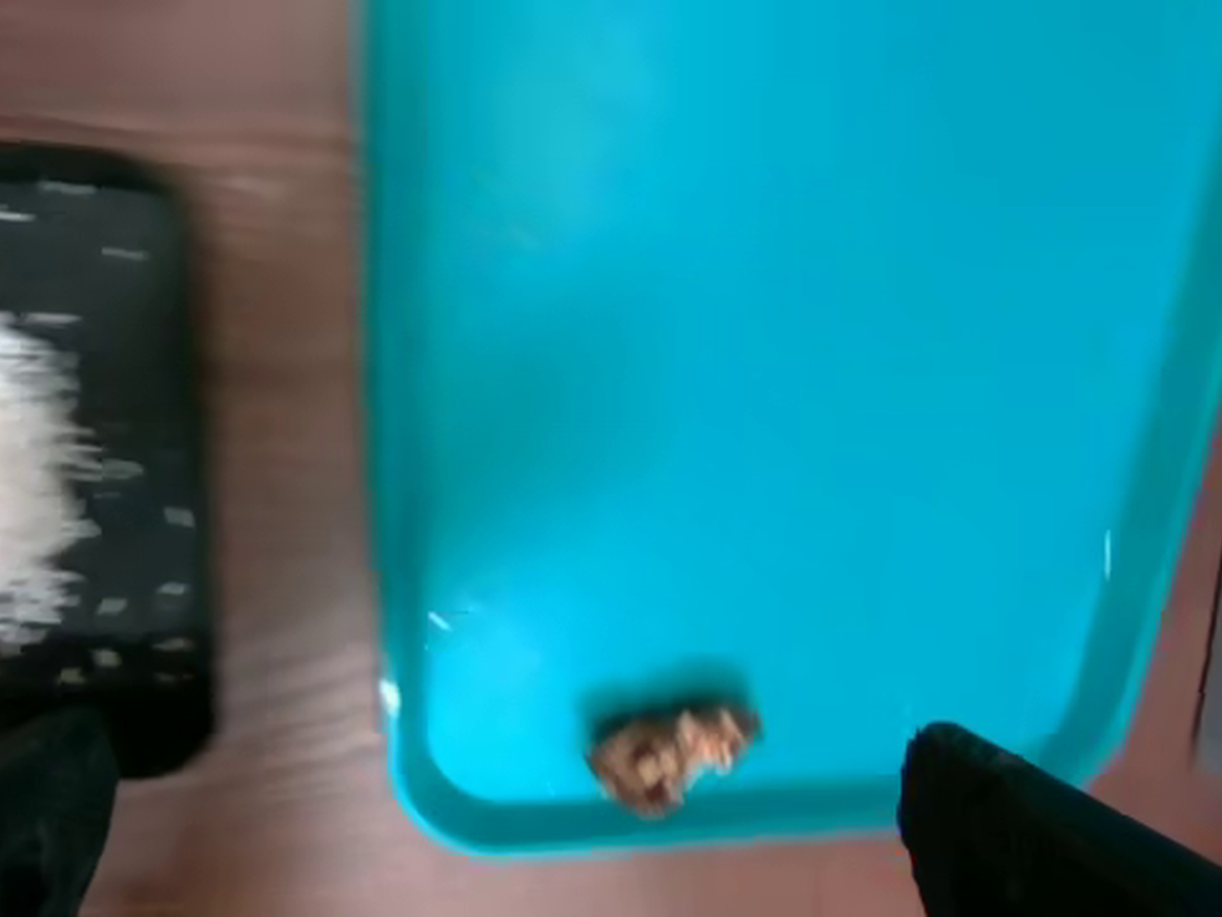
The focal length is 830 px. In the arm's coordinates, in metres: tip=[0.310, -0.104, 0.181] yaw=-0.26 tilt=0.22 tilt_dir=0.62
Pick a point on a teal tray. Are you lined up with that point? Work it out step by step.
Teal tray: at (818, 250)
Going straight down, the gripper lands at: (430, 402)
Offset right in the image ≈ 0.130 m
Offset up in the image ≈ 0.049 m
Image right, in the arm's axes = (cos(yaw), sin(yaw)) = (cos(-0.26), sin(-0.26)) = (0.966, -0.257)
Image up, in the arm's axes = (-sin(yaw), cos(yaw)) = (0.257, 0.966)
Move = offset right * image right + offset up * image up = 0.130 * (0.966, -0.257) + 0.049 * (0.257, 0.966) = (0.138, 0.014) m
Target = tip + move = (0.310, -0.104) + (0.138, 0.014) = (0.448, -0.090) m
Distance to move = sqrt(0.138^2 + 0.014^2) = 0.139 m
Lined up (within 0.02 m)? 0.139 >= 0.02, so no
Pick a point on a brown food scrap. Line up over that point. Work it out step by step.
Brown food scrap: at (653, 755)
Going straight down, the gripper lands at: (430, 402)
Offset right in the image ≈ 0.079 m
Offset up in the image ≈ -0.130 m
Image right, in the arm's axes = (cos(yaw), sin(yaw)) = (cos(-0.26), sin(-0.26)) = (0.966, -0.257)
Image up, in the arm's axes = (-sin(yaw), cos(yaw)) = (0.257, 0.966)
Move = offset right * image right + offset up * image up = 0.079 * (0.966, -0.257) + (-0.130) * (0.257, 0.966) = (0.043, -0.146) m
Target = tip + move = (0.310, -0.104) + (0.043, -0.146) = (0.353, -0.250) m
Distance to move = sqrt(0.043^2 + (-0.146)^2) = 0.152 m
Lined up before the move (within 0.02 m)? 0.152 >= 0.02, so no
